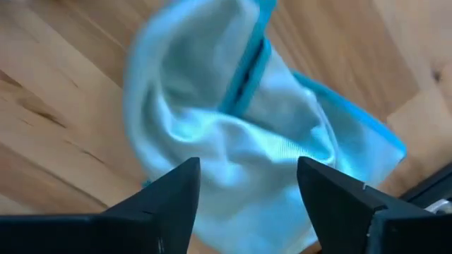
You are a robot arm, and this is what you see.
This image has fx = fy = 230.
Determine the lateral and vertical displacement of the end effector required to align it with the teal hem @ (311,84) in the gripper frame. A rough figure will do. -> 5 centimeters right; 3 centimeters up
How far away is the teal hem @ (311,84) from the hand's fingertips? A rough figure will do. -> 8 centimeters
